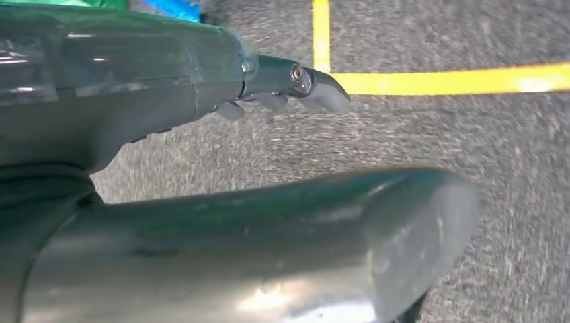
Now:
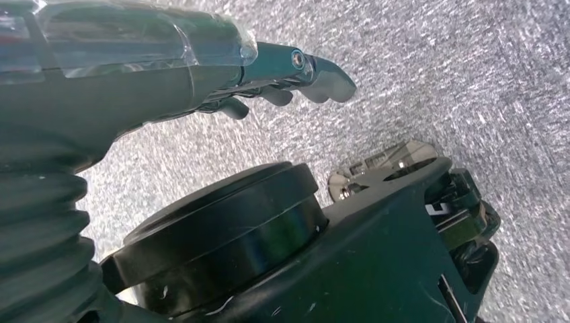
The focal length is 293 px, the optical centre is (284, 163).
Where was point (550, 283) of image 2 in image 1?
out of view
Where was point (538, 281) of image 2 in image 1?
out of view
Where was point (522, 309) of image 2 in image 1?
out of view
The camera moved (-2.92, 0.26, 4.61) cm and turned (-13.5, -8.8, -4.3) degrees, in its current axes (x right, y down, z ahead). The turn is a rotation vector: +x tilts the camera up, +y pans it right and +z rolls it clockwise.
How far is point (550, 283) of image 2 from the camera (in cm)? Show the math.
In image 1: out of view, so can't triangulate
Estimated depth ≈ 38.0 cm
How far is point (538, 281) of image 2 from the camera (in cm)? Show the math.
In image 1: out of view, so can't triangulate
Estimated depth ≈ 38.5 cm
